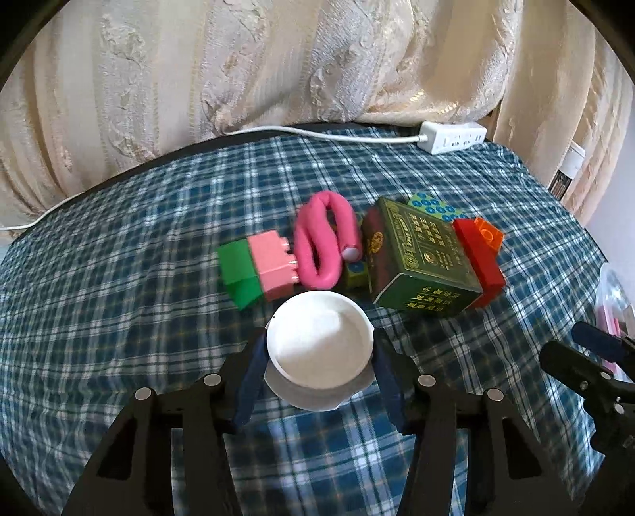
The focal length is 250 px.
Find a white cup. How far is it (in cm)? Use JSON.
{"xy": [318, 335], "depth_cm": 11.5}
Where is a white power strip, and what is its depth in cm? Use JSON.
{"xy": [444, 137], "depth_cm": 28.7}
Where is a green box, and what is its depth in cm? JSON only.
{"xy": [420, 267], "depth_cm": 11.7}
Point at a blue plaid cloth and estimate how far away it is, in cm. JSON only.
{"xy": [113, 300], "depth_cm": 15.2}
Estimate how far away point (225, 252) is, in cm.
14.3
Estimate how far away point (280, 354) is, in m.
0.11
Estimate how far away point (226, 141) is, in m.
0.32
